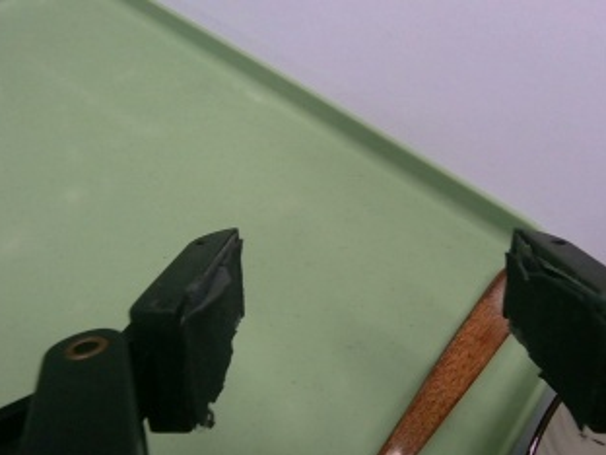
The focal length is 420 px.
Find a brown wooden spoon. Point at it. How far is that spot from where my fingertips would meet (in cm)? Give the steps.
Where the fingertips would meet: pixel (372, 257), depth ≈ 11.2 cm
Brown wooden spoon: pixel (480, 335), depth ≈ 15.4 cm
Ahead = object depth − fingertip depth = 15.4 − 11.2 = 4.2 cm
Right of the fingertips ≈ 4.3 cm
Down from the fingertips ≈ 3.1 cm
Straight-line distance = √(ahead² + right² + down²) = √(4.2² + 4.3² + 3.1²) = 6.8 cm
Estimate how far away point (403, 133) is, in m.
0.212
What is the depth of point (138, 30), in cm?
25.2
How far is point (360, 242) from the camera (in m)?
0.179
